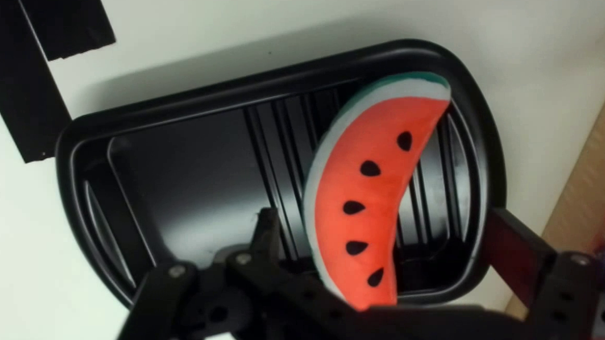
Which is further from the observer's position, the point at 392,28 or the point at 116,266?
the point at 116,266

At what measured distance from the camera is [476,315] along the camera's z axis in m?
0.092

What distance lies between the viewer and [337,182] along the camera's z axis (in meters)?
0.178

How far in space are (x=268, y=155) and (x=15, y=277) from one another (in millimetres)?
239

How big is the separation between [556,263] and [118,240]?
241 mm

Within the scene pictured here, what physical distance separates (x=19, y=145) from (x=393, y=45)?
0.250 m

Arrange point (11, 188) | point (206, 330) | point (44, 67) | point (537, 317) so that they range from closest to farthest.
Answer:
1. point (537, 317)
2. point (206, 330)
3. point (44, 67)
4. point (11, 188)

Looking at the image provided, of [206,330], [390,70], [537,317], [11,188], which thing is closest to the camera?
[537,317]

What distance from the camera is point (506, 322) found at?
0.295 ft

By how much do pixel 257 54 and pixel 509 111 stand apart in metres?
0.142

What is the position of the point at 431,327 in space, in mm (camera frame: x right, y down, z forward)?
(30, 37, 88)

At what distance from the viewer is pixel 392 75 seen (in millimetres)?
180

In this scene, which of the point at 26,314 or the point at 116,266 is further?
the point at 26,314

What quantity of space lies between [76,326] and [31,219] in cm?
10.0

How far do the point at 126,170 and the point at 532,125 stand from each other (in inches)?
9.69

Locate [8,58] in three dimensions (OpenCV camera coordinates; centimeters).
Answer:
(-18.1, -6.8, 23.7)

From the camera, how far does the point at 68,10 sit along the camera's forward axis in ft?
0.724

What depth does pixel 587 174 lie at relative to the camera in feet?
0.637

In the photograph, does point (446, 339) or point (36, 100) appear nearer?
point (446, 339)

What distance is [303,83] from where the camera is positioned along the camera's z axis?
19.1 centimetres

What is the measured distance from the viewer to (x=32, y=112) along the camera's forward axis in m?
0.248

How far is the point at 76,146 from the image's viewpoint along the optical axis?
217 millimetres

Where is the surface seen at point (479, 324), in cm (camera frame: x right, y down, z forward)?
(4.2, 3.6, 8.9)
